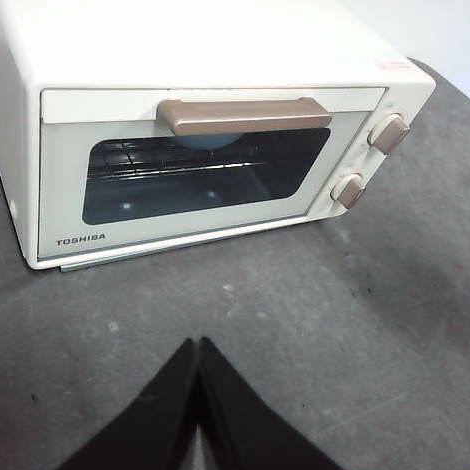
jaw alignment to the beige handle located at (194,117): 0.004 m left, 0.043 m up
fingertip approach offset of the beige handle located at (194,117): 0.197 m
